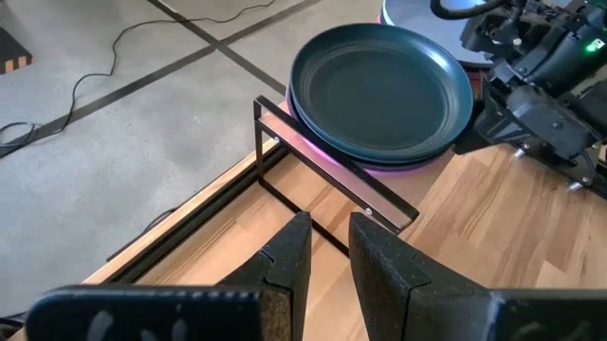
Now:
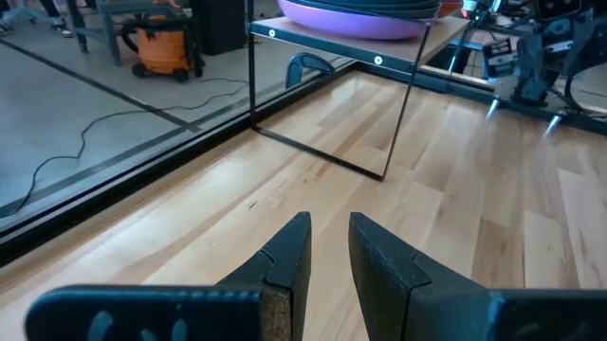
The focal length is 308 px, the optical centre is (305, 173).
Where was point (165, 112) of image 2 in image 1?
[194, 24]
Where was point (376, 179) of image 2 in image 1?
hidden
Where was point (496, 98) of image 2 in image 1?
[524, 148]
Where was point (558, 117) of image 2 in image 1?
[579, 184]
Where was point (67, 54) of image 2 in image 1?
out of view
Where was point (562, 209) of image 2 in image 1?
hidden
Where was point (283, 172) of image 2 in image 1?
hidden
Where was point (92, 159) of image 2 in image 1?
[124, 78]
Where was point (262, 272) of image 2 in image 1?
on the gripper
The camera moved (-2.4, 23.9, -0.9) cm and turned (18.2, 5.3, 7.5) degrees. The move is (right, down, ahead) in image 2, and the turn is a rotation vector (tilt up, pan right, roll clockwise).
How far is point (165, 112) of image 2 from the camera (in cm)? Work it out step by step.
Same point in image 1: (194, 24)
Lens distortion: small
With the camera's turn undone = (194, 24) rotated by (-18.2, -5.3, -7.5) degrees = (160, 144)
Disparity in y = 144 - 112 = 32 px
Pixels from centre = 144 - 173 = -29 px
Depth = (focal length · move down - pixels from centre · move ahead) / disparity = (308 · 23.9 - (-29) · (-0.9)) / 32 = (7361.2 - 26.1) / 32 = 7335.1 / 32 = 229.2 cm
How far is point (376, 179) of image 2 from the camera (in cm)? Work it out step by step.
Same point in image 1: hidden, so can't triangulate
Estimated depth ≈ 38.1 cm
